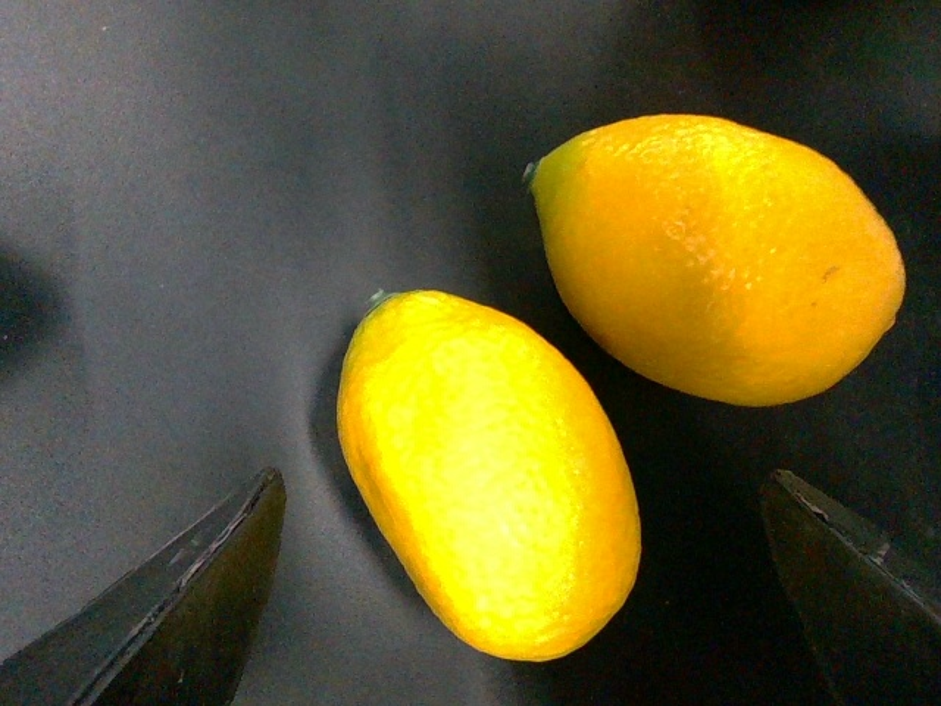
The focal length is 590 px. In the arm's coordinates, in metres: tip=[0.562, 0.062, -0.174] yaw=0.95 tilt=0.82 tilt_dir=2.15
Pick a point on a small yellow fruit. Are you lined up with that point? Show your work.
Small yellow fruit: pixel (481, 449)
Going straight down, the gripper lands at: (506, 490)
Gap right in the picture ≈ -0.004 m
Gap up in the picture ≈ 0.007 m
Picture right, in the arm's axes = (cos(yaw), sin(yaw)) = (cos(0.95), sin(0.95)) = (0.582, 0.813)
Picture up, in the arm's axes = (-sin(yaw), cos(yaw)) = (-0.813, 0.582)
Move = gap right × picture right + gap up × picture up = -0.004 × (0.582, 0.813) + 0.007 × (-0.813, 0.582) = (-0.008, 0.001) m
Goal = tip + move = (0.562, 0.062) + (-0.008, 0.001) = (0.554, 0.063) m
Distance to move = √((-0.008)² + 0.001²) = 0.008 m
Lined up (within 0.02 m)? 0.008 < 0.02, so yes
